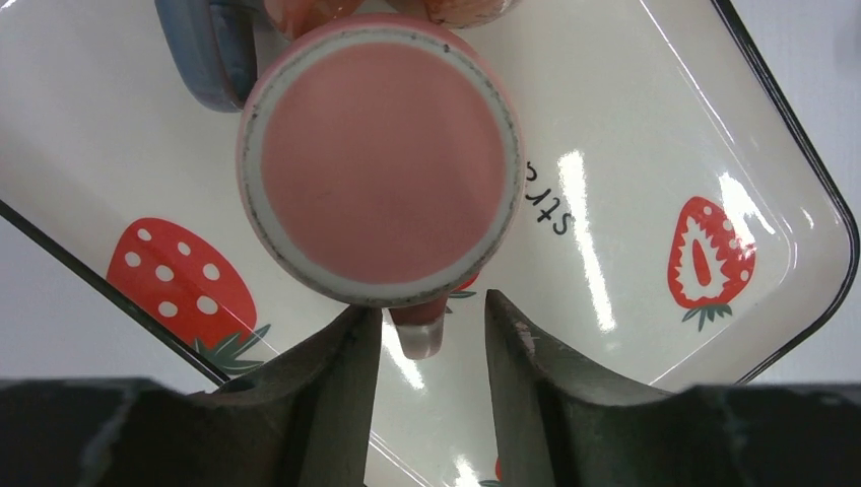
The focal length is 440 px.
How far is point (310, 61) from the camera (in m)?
0.081
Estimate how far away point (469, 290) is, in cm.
20.7
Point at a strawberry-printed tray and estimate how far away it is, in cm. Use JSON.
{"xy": [676, 259], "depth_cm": 21.3}
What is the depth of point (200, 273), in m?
0.190
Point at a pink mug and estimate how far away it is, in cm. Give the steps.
Location: (381, 162)
Edges: (262, 77), (500, 244)
Size in pixels = √((500 − 262)² + (244 − 77)²) = 291 px
True size ≈ 5.7 cm
Distance = focal length × true size ÷ size in pixels = 440 × 5.7 ÷ 291 = 8.6 cm
